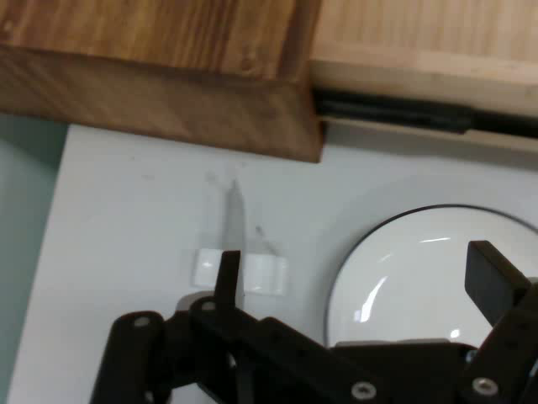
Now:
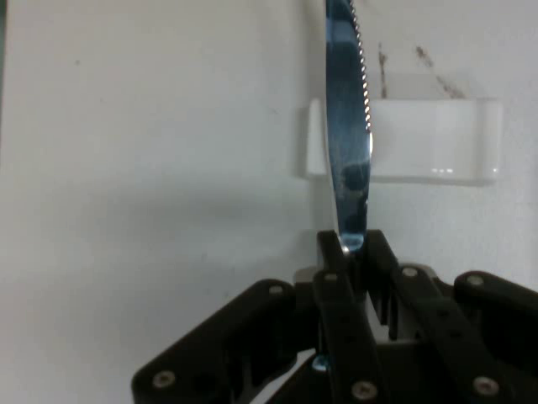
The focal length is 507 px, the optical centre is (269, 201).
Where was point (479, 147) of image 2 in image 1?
[273, 279]
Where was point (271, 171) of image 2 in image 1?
[179, 283]
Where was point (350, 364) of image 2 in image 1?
on the gripper
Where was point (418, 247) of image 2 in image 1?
hidden
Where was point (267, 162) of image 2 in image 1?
[178, 278]
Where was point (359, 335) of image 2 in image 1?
on the gripper
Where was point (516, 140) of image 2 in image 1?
[302, 277]
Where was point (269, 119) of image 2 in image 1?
[182, 256]
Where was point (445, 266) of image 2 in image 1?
hidden
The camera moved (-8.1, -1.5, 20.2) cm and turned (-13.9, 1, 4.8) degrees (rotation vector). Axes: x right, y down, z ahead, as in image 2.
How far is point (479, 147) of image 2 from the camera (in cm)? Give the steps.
Same point in image 1: (273, 279)
Lens distortion: small
Without the rotation = (273, 279) rotated by (13.9, -1, -4.8) degrees = (265, 155)
Disparity in x = 265 - 479 = -214 px
Pixels from centre = 265 - 269 = -4 px
Depth = (focal length × move right - pixels from centre × move ahead) / disparity = (507 × (-8.1) - (-4) × 20.2) / (-214) = (-4106.7 - (-80.8)) / (-214) = -4025.9 / (-214) = 18.8 cm
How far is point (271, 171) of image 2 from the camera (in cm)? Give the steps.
Same point in image 1: (179, 283)
Lens distortion: small
Without the rotation = (179, 283) rotated by (13.9, -1, -4.8) degrees = (173, 167)
Disparity in x = 173 - 271 = -98 px
Pixels from centre = 173 - 269 = -96 px
Depth = (focal length × move right - pixels from centre × move ahead) / disparity = (507 × (-8.1) - (-96) × 20.2) / (-98) = (-4106.7 - (-1939.2)) / (-98) = -2167.5 / (-98) = 22.1 cm
